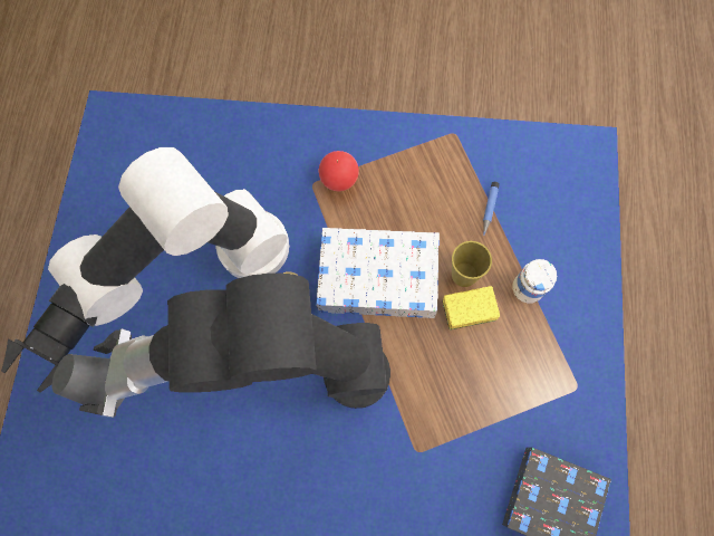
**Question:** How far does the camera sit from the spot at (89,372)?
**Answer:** 84 cm.

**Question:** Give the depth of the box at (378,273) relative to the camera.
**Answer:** 113 cm.

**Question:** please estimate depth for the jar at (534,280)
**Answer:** 108 cm.

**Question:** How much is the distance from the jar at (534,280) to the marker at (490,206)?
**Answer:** 21 cm.

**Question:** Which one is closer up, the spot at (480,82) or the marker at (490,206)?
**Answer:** The marker at (490,206).

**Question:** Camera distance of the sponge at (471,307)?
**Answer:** 113 cm.

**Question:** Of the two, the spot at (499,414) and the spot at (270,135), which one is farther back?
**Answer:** The spot at (270,135).

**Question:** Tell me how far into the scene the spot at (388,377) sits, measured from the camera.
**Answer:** 110 cm.

